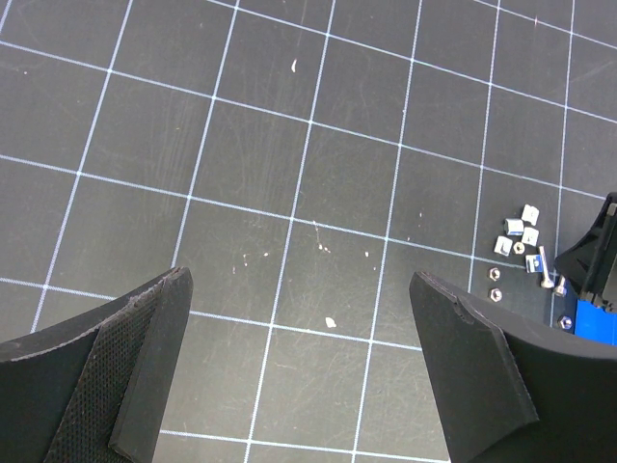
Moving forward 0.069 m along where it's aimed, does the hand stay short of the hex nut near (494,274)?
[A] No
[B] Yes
[B]
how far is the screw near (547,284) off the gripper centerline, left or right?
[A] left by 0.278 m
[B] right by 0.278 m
[B]
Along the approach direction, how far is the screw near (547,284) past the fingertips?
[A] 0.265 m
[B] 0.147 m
[B]
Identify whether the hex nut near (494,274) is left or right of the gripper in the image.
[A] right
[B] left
[A]
